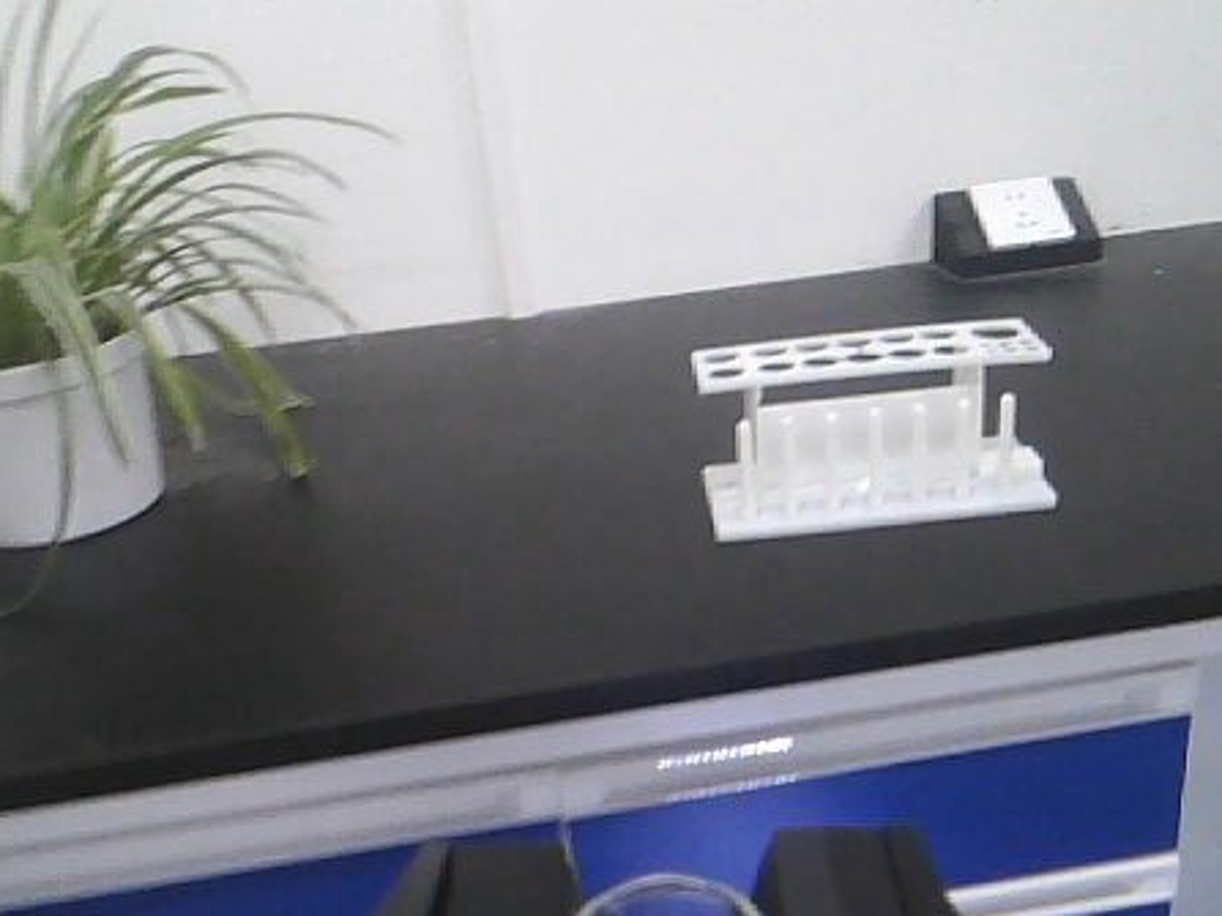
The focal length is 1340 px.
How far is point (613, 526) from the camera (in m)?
0.889
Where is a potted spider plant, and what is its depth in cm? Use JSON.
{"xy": [50, 261], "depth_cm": 80.6}
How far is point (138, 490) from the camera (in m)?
0.961
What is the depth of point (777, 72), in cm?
130.3
